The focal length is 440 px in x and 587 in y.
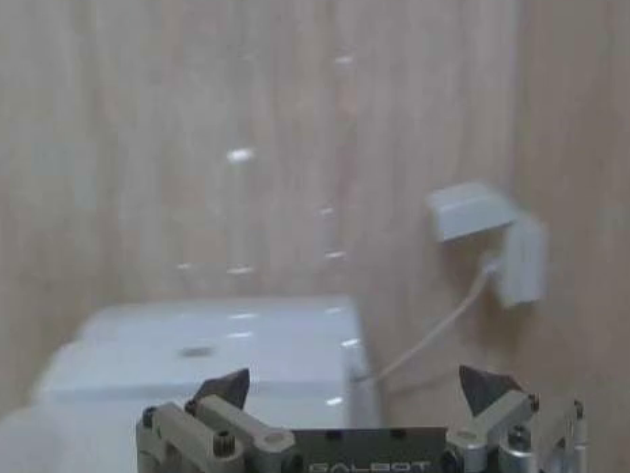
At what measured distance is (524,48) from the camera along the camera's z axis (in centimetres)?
65.8

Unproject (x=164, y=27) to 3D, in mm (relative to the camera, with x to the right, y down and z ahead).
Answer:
(-226, -236, 680)

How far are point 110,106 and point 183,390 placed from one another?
381mm

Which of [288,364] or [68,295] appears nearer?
[288,364]

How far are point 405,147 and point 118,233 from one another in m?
0.48

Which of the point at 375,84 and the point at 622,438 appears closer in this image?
the point at 622,438

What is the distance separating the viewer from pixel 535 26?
2.059ft

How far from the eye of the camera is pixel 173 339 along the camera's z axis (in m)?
0.59

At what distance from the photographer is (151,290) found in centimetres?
75.0

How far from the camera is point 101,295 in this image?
2.501 ft

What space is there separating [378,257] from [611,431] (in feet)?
1.25

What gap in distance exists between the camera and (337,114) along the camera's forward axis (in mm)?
719

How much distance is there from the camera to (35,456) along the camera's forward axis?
0.45 m

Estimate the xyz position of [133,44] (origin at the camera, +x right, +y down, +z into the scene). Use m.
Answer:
(-0.273, -0.218, 0.682)

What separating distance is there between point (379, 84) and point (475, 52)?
161 millimetres

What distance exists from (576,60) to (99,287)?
759mm

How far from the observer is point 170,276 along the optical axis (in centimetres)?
74.6

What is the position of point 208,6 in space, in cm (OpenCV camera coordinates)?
(-16.1, -26.2, 68.0)

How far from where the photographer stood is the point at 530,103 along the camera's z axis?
0.64 metres

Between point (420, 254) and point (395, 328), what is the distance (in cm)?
10.4
